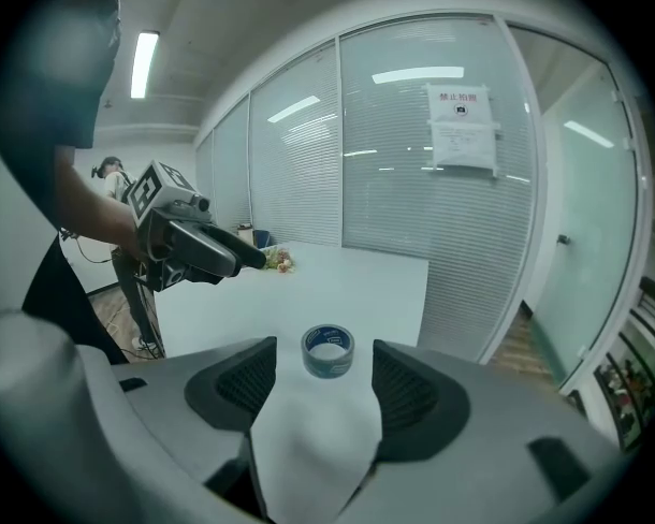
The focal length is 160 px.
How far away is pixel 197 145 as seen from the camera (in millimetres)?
2195

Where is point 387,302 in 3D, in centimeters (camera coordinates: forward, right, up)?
(44.8, 17.2, -11.6)

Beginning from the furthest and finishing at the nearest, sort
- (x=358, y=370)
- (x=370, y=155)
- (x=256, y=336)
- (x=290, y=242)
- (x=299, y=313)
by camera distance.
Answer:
(x=290, y=242), (x=370, y=155), (x=299, y=313), (x=256, y=336), (x=358, y=370)

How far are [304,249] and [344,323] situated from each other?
712 millimetres

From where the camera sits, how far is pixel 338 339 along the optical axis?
0.972ft

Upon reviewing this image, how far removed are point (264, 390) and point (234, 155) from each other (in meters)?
2.243

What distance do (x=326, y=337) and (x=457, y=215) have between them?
839 mm

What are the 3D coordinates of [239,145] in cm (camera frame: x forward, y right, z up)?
(145.2, -96.6, 130.7)

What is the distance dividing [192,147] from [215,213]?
1.880 m

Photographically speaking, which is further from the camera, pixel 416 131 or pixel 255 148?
pixel 255 148

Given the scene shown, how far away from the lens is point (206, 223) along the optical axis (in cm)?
19.8

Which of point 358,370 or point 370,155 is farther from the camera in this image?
point 370,155

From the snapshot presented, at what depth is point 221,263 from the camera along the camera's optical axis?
0.462ft

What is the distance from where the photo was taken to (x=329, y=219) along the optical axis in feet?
3.554

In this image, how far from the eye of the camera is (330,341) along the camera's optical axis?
0.302m

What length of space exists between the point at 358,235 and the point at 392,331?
2.456ft

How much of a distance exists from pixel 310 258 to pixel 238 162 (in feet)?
5.186

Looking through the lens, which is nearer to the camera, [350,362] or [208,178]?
[350,362]

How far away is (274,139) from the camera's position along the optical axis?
1165 mm

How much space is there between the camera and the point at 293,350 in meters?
0.289

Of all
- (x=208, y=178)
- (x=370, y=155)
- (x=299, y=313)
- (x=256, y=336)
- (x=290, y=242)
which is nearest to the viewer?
(x=256, y=336)

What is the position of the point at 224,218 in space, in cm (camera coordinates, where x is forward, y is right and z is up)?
(201.5, -143.7, 61.7)

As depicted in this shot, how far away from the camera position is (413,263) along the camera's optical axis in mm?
757
